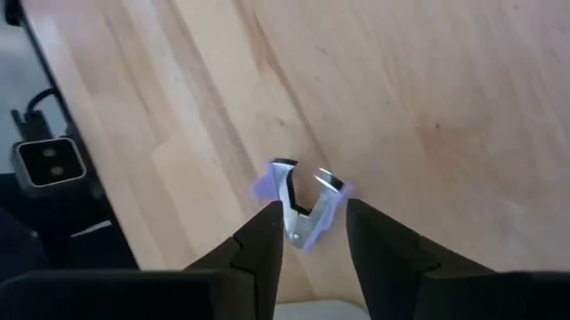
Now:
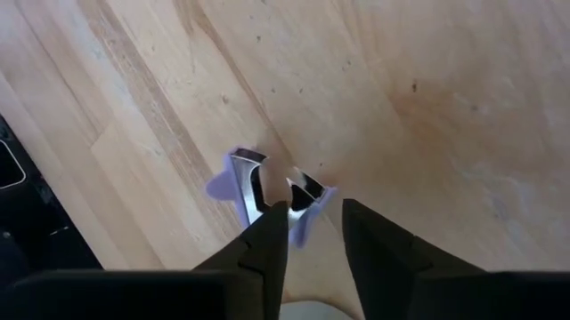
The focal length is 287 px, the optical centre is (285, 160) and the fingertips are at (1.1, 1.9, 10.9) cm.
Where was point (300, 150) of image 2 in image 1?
[339, 167]
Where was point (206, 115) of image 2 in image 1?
[262, 133]
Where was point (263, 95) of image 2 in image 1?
[314, 121]
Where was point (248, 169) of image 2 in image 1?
[285, 173]
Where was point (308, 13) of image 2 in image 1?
[360, 65]
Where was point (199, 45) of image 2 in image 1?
[266, 79]
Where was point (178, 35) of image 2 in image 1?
[249, 69]
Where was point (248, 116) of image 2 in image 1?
[299, 136]
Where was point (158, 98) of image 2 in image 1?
[223, 117]
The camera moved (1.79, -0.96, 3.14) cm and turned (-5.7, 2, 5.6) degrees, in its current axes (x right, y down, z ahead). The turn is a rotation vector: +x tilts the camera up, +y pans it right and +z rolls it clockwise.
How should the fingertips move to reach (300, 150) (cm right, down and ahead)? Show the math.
Match in image 1: (339, 167)
Lens distortion: small
With the camera's turn undone = (339, 167) rotated by (5.7, -2, -5.6) degrees = (328, 134)
Shift in x = 328 - 300 = 28 px
Pixels from centre = 328 - 285 = 43 px
Depth = (focal length * move right - pixels from centre * move ahead) / shift = (287 * 1.79 - 43 * 3.14) / 28 = (513.73 - 135.02) / 28 = 378.71 / 28 = 13.5 cm
Right of the camera = (x - centre x) * depth / focal length = (300 - 285) * 13.5 / 287 = 0.7 cm
Down from the camera = (y - centre y) * depth / focal length = (150 - 160) * 13.5 / 287 = -0.5 cm
From the fingertips = (right, down, depth) - fingertips = (0.7, -0.5, 13.5) - (1.1, 1.9, 10.9) = (-0.4, -2.4, 2.6) cm
Would closing now pinch that exact spot? no
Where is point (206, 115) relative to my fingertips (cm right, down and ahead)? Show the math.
Match in image 1: (262, 133)
Lens distortion: small
With the camera's turn undone = (262, 133) rotated by (5.7, -2, -5.6) degrees = (248, 107)
Shift in x = 248 - 206 = 42 px
Pixels from centre = 248 - 285 = -37 px
Depth = (focal length * move right - pixels from centre * move ahead) / shift = (287 * 1.79 - (-37) * 3.14) / 42 = (513.73 - (-116.18)) / 42 = 629.91 / 42 = 15.0 cm
Right of the camera = (x - centre x) * depth / focal length = (206 - 285) * 15.0 / 287 = -4.1 cm
Down from the camera = (y - centre y) * depth / focal length = (115 - 160) * 15.0 / 287 = -2.4 cm
From the fingertips = (right, down, depth) - fingertips = (-4.1, -2.4, 15.0) - (1.1, 1.9, 10.9) = (-5.2, -4.3, 4.1) cm
Would closing now pinch that exact spot? no
